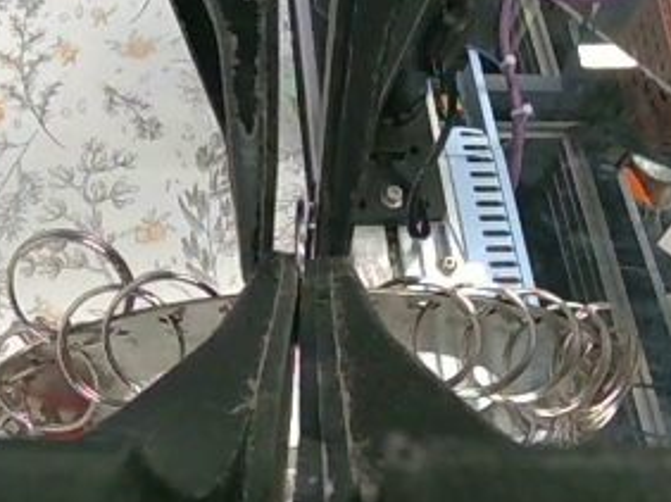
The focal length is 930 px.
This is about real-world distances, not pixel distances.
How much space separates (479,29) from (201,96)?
215 mm

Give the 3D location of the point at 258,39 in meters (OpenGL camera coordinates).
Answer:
(-0.012, 0.032, -0.136)

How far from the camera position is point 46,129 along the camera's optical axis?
56.8cm

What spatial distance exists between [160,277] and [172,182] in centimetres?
7.2

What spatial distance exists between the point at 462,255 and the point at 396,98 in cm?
10.5

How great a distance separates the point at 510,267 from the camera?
1.892ft

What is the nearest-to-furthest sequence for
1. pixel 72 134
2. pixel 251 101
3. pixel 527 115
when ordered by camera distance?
pixel 251 101
pixel 72 134
pixel 527 115

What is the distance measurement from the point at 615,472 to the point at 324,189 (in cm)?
11.6

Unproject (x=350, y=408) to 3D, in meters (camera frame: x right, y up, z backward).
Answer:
(0.001, -0.014, -0.086)

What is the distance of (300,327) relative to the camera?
0.112 metres

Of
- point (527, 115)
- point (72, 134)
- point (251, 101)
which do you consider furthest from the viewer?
point (527, 115)

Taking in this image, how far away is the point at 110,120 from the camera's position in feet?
1.899

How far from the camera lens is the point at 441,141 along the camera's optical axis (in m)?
0.602

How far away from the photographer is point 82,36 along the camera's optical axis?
1.988 feet

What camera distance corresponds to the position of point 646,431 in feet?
1.781

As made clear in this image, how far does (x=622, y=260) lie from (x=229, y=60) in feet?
1.646

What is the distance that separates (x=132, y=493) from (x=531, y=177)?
23.61 inches

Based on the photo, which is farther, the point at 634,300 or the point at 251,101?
the point at 634,300

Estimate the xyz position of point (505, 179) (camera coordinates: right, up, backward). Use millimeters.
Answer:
(112, 48, -609)

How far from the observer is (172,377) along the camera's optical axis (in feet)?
0.303

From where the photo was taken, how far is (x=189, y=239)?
54.9 centimetres

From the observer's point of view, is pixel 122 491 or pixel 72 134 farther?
pixel 72 134
